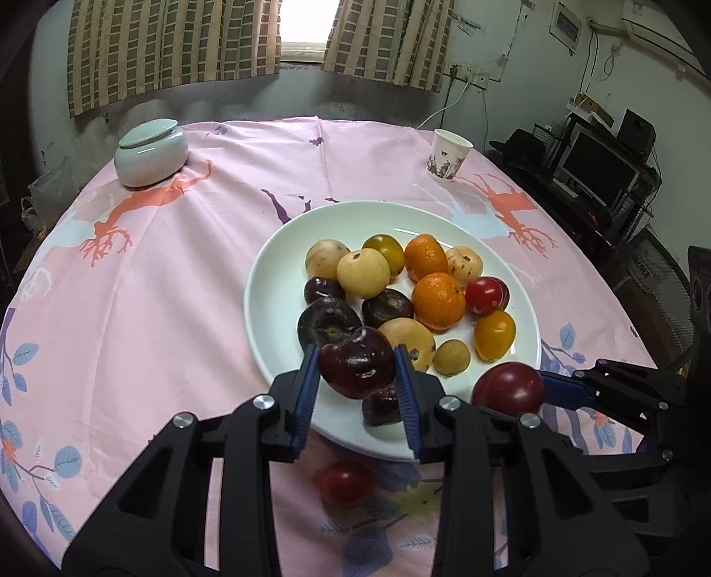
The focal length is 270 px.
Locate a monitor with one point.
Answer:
(600, 167)

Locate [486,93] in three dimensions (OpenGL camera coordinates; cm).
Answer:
(63.1, 91.1, -97.4)

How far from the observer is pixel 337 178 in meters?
0.39

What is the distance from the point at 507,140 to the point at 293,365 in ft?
4.74

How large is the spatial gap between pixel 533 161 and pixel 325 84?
0.98 m

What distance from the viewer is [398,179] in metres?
0.42

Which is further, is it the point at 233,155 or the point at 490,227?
the point at 233,155

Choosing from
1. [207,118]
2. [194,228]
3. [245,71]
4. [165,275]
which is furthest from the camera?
[207,118]

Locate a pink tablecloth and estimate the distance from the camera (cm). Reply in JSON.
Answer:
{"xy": [156, 289], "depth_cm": 20.7}

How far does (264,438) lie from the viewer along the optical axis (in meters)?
0.07

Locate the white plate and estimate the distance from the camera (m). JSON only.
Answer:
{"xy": [267, 284], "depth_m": 0.207}

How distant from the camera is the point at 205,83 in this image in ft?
2.33

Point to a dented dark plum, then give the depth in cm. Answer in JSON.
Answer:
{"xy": [356, 366], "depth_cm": 10.7}

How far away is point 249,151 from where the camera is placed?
0.41 m

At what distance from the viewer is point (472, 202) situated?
1.333ft

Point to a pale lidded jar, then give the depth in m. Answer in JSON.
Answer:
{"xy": [151, 153], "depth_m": 0.290}

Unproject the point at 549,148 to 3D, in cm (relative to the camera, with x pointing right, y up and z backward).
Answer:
(102.9, 71.2, -104.9)

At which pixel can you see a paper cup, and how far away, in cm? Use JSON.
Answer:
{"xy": [447, 156], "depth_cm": 40.5}

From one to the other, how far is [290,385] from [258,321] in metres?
0.10

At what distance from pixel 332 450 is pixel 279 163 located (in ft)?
1.32

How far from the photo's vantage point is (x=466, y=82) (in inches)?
36.37

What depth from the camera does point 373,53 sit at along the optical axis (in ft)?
2.25

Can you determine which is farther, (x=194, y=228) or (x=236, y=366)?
(x=194, y=228)
